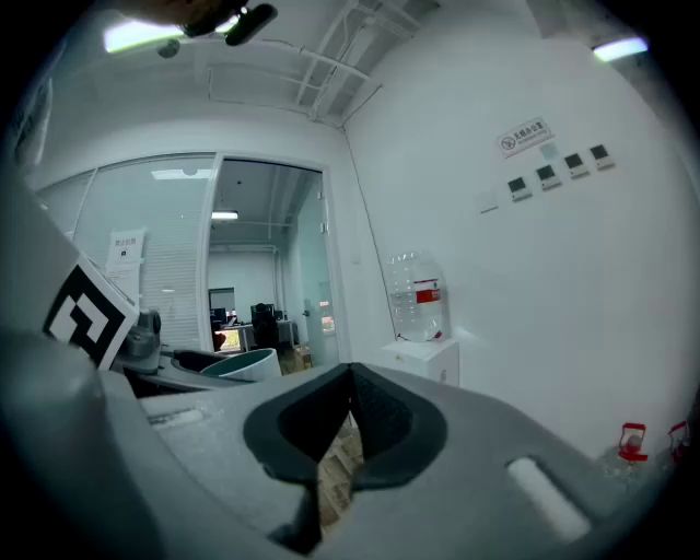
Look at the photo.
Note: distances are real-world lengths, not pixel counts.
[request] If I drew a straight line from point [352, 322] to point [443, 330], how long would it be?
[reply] Roughly 0.70 meters.
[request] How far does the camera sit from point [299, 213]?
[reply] Roughly 2.16 meters.
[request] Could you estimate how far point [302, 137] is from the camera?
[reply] Roughly 1.38 meters.
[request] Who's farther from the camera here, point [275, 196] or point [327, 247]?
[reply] Point [275, 196].
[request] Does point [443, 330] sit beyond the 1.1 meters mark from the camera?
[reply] No.
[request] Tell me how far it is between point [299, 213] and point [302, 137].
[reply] Roughly 1.00 meters.
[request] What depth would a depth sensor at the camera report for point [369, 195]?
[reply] Roughly 1.31 meters.
